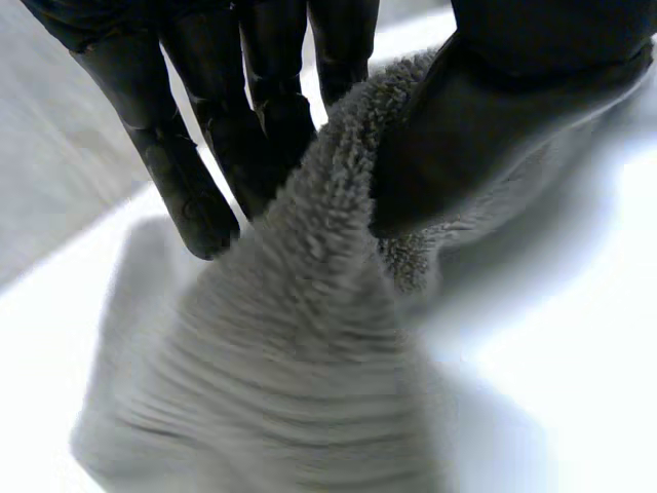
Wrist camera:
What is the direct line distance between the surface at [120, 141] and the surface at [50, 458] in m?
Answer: 0.511 m
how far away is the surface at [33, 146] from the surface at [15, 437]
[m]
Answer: 0.436 m
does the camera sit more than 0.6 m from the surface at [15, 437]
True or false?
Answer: False
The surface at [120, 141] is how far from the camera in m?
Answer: 0.608 m
